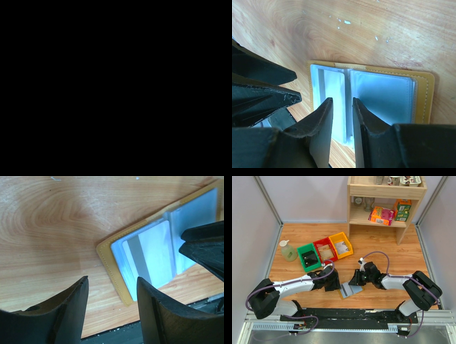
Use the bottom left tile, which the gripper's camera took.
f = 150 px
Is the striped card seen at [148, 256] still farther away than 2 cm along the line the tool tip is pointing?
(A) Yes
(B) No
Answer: (A) Yes
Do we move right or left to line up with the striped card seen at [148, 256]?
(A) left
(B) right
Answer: (B) right
